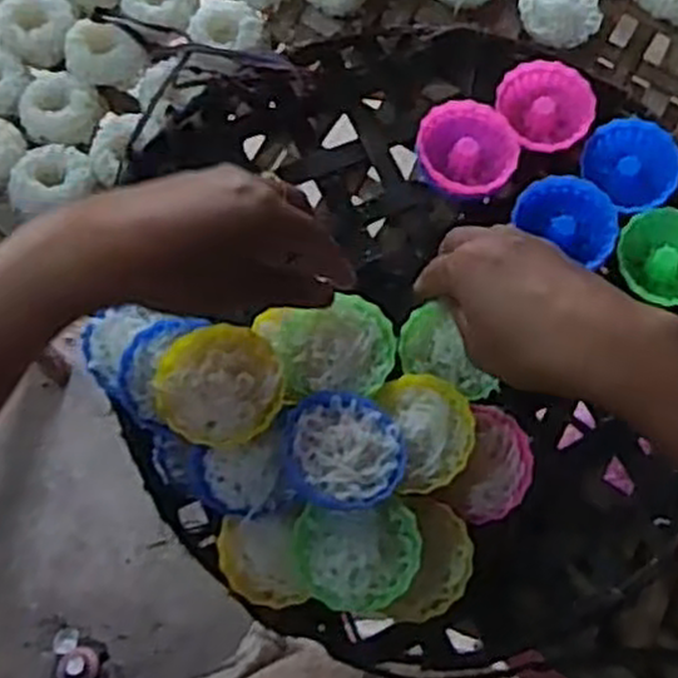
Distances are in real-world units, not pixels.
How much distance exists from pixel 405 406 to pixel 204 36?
0.293m

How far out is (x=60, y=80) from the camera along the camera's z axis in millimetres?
584

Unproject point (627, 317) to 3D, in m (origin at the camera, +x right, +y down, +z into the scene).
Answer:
(0.126, -0.010, 0.374)

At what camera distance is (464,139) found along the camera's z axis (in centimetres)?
53.3

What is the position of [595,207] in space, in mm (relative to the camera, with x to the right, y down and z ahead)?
(155, -80, 515)

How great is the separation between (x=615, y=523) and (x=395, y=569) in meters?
0.140

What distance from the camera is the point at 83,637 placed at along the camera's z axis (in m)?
1.461

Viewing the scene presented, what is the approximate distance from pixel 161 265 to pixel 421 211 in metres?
0.230

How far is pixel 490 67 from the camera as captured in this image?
22.76 inches

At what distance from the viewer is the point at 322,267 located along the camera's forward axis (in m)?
0.436

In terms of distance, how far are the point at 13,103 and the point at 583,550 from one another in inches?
17.39

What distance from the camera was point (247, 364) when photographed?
44.9 cm

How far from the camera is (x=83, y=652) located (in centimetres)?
142.6

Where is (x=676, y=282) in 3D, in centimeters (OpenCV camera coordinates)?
(20.6, -3.5, 51.8)

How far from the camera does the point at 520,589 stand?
483 mm

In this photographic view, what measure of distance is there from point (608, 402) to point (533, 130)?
24.0cm

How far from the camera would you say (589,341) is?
1.226 feet
